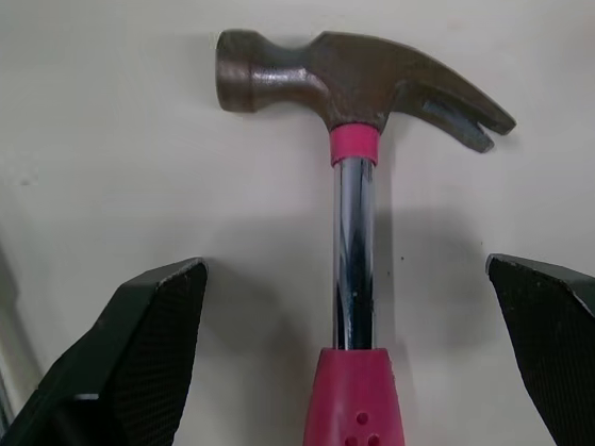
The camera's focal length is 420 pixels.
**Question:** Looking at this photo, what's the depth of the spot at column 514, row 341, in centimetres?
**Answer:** 8.6

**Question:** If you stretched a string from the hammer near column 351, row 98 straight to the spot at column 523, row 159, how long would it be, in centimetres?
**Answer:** 5.0

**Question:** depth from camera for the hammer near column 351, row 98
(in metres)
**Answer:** 0.098

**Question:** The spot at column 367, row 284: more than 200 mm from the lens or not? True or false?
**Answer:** false

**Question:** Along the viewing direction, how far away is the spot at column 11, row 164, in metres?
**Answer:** 0.105

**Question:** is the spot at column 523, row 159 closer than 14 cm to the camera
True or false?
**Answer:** true

